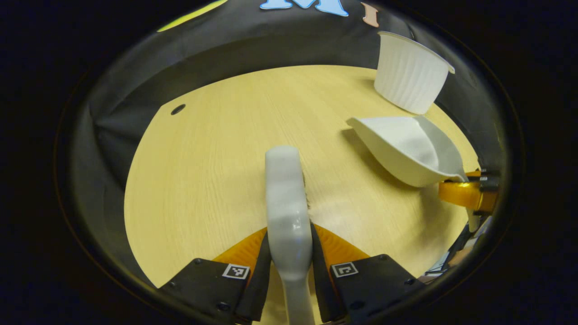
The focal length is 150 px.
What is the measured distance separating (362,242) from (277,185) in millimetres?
141

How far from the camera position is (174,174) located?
0.214 m

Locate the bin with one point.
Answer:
[408,74]

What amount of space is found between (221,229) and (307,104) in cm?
31.1

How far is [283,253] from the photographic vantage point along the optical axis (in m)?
0.094

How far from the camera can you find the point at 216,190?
194 millimetres

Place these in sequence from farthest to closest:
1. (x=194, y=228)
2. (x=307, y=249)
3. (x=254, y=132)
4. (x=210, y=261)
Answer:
(x=254, y=132) > (x=194, y=228) > (x=307, y=249) > (x=210, y=261)

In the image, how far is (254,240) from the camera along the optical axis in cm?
10.8

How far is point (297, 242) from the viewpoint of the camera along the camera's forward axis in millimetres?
98

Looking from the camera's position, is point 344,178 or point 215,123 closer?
point 344,178

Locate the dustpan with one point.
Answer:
[406,149]

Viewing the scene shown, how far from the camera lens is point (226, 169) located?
21.3cm

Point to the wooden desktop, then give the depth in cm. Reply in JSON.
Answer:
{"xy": [216, 149], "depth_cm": 23.7}

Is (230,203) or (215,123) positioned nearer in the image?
(230,203)

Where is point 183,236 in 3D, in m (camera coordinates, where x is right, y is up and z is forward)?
(-0.164, -0.126, 0.152)

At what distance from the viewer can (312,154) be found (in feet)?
0.724

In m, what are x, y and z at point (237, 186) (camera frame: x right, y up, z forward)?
(-0.074, -0.035, 0.197)

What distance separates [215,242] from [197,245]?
0.035 metres

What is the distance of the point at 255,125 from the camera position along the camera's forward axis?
0.264 meters

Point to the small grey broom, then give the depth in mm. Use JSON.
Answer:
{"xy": [286, 199], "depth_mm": 119}

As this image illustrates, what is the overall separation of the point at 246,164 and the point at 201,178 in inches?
3.30
